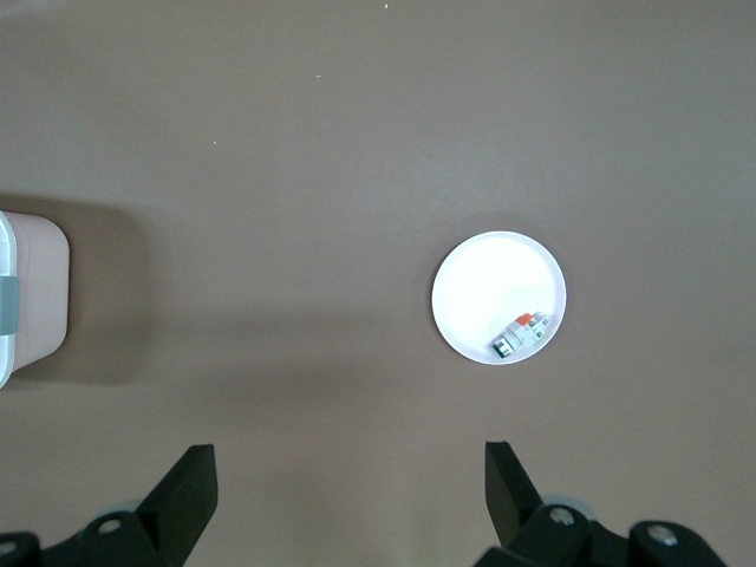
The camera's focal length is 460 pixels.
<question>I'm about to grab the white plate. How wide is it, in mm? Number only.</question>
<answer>183</answer>
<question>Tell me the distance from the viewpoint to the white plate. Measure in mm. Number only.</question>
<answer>635</answer>
